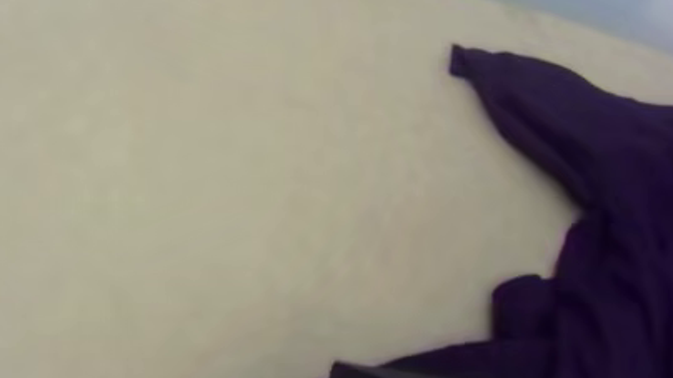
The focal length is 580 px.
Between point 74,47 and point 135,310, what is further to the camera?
point 74,47

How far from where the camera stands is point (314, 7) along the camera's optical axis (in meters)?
0.43

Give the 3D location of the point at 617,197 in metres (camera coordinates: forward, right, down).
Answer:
(0.387, 0.209, 0.002)

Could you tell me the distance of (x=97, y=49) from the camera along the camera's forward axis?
0.35m

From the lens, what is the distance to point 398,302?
0.32 m

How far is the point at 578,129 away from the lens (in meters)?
0.41

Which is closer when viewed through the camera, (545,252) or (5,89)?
(5,89)

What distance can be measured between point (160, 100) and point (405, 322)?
7.80 inches

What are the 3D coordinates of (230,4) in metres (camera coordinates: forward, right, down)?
(0.410, -0.073, -0.139)

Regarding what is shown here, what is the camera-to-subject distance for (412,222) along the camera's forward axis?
349mm

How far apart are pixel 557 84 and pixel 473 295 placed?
19.7 centimetres

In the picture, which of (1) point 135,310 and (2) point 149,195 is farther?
(2) point 149,195

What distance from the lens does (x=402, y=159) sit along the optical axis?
14.70 inches

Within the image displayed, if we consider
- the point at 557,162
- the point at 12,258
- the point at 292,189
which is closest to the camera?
the point at 12,258

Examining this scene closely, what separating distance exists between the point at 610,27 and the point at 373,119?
52.7 cm

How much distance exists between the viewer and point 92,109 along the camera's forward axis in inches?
12.83

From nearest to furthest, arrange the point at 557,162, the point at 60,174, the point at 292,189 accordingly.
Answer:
the point at 60,174
the point at 292,189
the point at 557,162

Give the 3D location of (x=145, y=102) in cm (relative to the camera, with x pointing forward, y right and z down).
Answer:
(34.0, -11.6, -5.5)

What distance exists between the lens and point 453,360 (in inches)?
11.88

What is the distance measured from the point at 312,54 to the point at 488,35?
175 millimetres

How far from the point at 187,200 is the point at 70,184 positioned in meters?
0.07

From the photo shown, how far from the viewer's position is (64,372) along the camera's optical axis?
0.792ft

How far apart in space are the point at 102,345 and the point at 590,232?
325 mm
